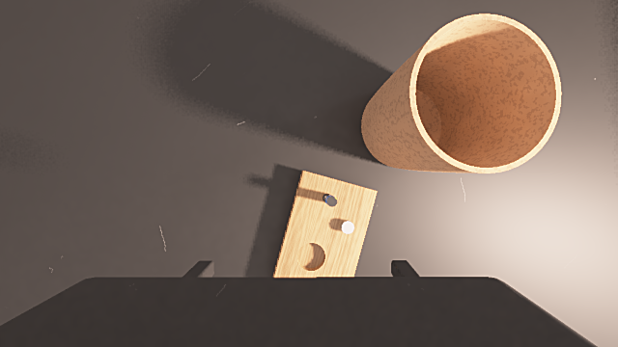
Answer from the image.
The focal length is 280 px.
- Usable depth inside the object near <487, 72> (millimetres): 143mm
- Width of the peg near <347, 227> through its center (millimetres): 14mm
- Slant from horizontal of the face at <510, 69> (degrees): 90°
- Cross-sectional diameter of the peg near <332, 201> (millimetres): 11mm
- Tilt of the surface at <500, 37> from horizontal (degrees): 90°
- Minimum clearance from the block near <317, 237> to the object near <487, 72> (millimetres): 33mm
